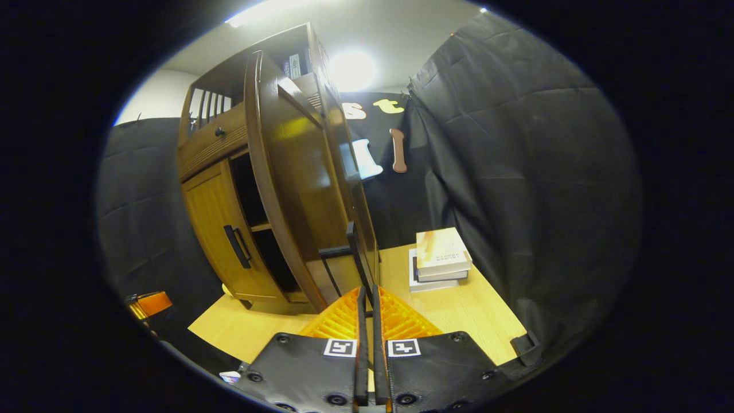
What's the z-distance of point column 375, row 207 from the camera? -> 85.9 cm
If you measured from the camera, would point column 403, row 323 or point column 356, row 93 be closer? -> point column 403, row 323
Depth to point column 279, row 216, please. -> 9.5 cm
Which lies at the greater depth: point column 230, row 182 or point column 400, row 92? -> point column 400, row 92
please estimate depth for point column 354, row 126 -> 95.2 cm
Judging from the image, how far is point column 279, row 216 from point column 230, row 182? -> 39.7 cm
